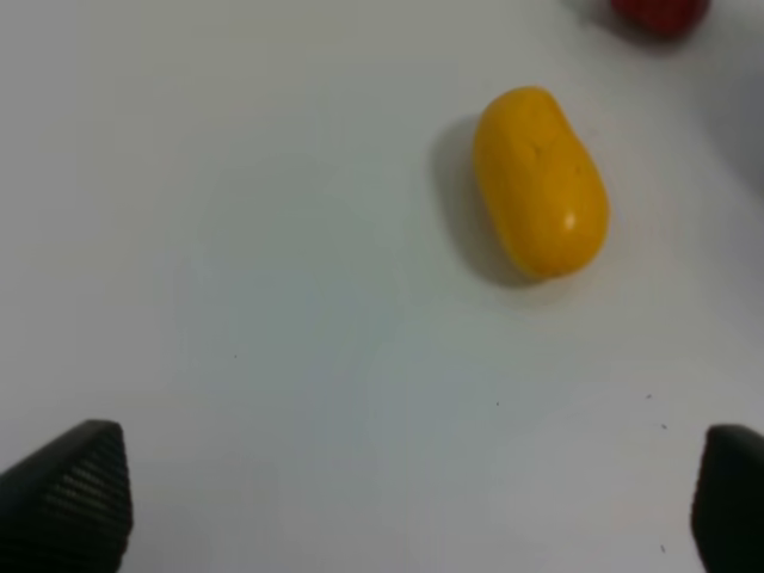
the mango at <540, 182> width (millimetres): 58
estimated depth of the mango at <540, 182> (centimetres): 35.9
